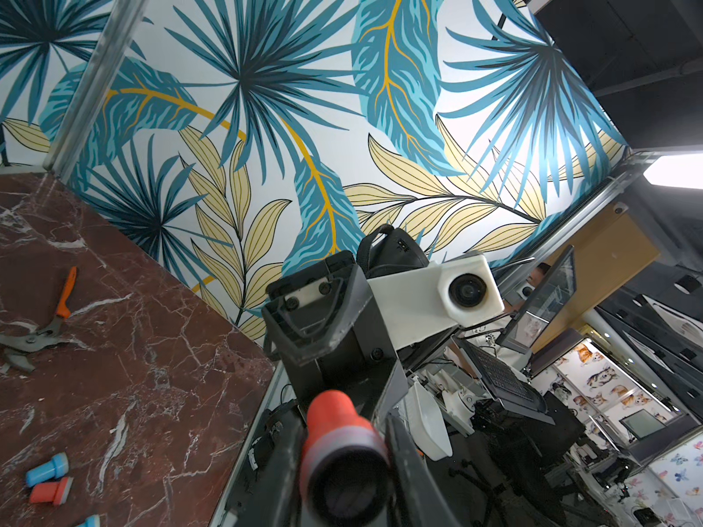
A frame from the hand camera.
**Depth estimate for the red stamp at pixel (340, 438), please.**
7.6 cm

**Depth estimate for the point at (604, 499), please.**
220.1 cm

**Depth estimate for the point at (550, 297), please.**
69.5 cm

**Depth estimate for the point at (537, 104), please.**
64.1 cm

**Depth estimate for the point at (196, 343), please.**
66.2 cm

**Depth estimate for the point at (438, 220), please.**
72.8 cm

